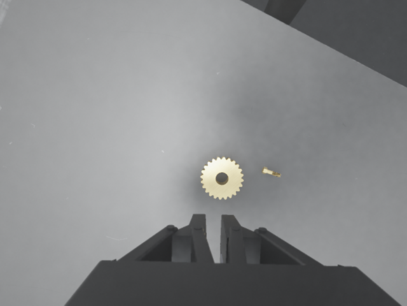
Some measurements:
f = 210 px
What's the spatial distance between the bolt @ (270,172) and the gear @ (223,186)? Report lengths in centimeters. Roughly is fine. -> 6
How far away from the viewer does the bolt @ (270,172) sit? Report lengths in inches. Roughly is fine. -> 11
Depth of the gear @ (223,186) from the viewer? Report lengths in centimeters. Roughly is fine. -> 26
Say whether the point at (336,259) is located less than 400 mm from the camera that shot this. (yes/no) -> yes
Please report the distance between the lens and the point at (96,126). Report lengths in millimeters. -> 277
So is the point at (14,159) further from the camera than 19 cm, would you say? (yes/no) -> yes
